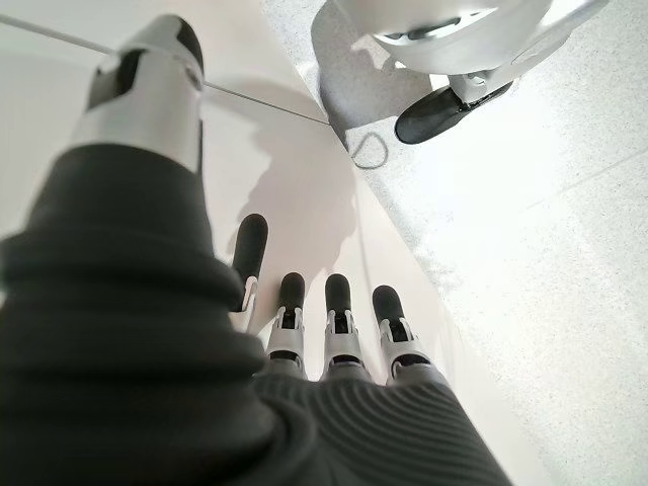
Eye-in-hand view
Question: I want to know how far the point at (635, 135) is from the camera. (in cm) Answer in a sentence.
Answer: From the lens, the point at (635, 135) is about 48.0 cm away.

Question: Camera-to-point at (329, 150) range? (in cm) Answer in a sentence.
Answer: From where the picture was taken, the point at (329, 150) is about 48.5 cm away.

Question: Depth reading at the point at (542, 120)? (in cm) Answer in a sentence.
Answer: The point at (542, 120) has a depth from the camera of 51.3 cm.

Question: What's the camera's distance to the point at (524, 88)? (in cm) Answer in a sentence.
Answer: The distance from the camera to the point at (524, 88) is 51.4 cm.

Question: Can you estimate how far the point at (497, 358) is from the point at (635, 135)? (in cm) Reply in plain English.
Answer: Straight-line distance, the point at (635, 135) to the point at (497, 358): 42.1 cm.

